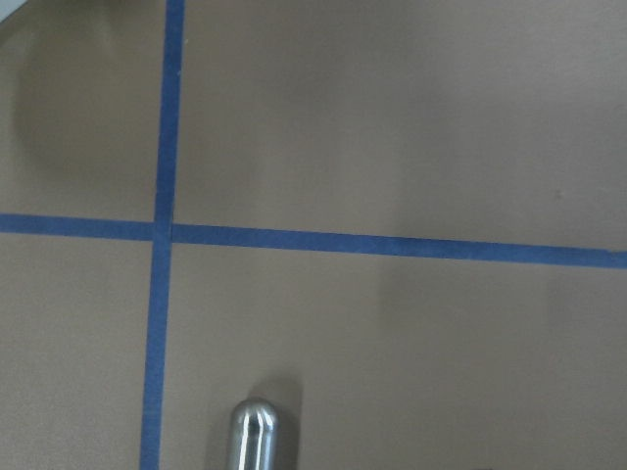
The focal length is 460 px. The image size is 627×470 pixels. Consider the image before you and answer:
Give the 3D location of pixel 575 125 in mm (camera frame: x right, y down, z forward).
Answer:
(137, -59, 238)

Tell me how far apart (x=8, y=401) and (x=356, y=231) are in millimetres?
198

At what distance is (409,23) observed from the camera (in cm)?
23.8

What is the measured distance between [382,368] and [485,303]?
0.207 feet

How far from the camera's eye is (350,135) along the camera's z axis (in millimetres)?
236

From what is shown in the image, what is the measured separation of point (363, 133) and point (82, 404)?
20.0 centimetres

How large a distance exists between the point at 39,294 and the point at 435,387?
208 mm

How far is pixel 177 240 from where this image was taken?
0.767 ft

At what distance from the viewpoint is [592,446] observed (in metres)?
0.236

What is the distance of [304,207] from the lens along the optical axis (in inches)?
9.26

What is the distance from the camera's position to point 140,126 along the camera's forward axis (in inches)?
9.22

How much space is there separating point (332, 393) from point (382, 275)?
66mm

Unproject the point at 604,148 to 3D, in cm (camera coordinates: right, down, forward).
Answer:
(15.3, -4.7, 23.8)

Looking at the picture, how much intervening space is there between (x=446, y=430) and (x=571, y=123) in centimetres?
17.3

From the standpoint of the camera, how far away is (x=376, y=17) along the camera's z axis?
0.779ft

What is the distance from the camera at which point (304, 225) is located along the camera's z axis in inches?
9.25

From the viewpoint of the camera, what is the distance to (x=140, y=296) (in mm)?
233

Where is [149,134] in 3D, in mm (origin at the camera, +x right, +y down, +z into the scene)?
(-85, -53, 234)
